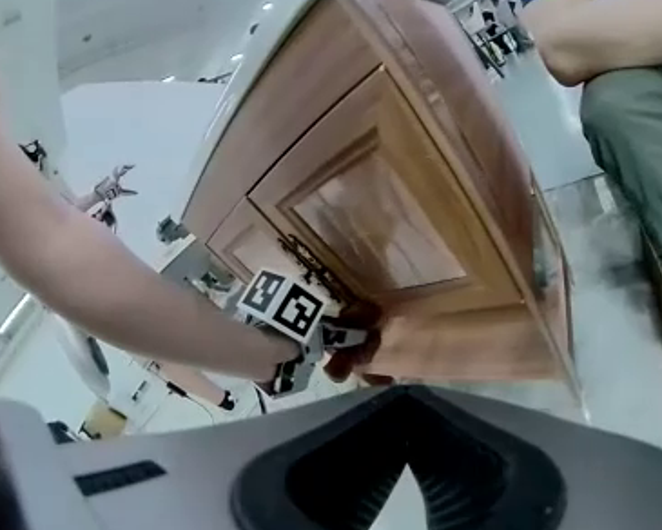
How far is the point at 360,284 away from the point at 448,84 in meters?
0.280

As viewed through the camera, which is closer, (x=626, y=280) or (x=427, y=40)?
(x=427, y=40)

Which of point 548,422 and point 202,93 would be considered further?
point 202,93

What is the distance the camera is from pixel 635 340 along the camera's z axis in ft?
1.078

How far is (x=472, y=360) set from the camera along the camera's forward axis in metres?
0.508

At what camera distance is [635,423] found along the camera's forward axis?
0.255 meters

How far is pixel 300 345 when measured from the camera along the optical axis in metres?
0.364

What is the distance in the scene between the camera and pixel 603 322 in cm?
41.0

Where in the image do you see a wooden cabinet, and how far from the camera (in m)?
[379, 189], 0.257 m

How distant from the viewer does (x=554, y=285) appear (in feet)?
1.368

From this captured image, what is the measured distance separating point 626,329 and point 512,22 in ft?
13.462

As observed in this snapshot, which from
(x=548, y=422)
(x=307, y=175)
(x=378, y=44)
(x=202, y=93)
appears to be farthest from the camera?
(x=202, y=93)

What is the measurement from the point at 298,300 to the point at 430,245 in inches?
7.00

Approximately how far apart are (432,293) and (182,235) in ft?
10.972

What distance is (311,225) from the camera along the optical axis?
36.2 centimetres

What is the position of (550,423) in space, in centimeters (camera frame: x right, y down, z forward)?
(6.2, 5.0, 5.8)

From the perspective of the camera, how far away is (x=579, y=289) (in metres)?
0.500

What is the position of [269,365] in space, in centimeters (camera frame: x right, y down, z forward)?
(-8.3, 12.8, 35.4)
